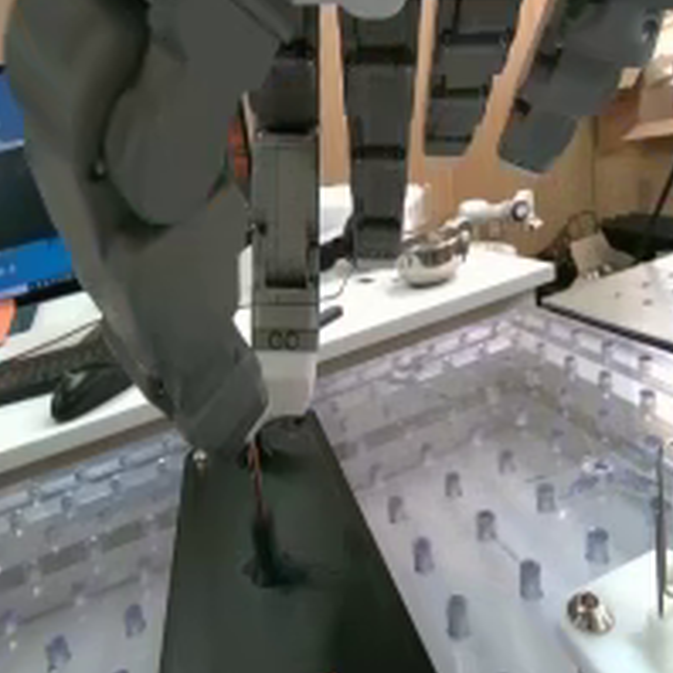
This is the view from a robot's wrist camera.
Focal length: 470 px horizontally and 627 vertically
camera-to-white block near (650, 633) distance = 10 centimetres
the black plate near (287, 633) or point (504, 355) in front = the black plate near (287, 633)
closest to lens, point (647, 633) or point (627, 134) = point (647, 633)
the white block near (650, 633) distance from the black plate near (287, 633) = 9 centimetres
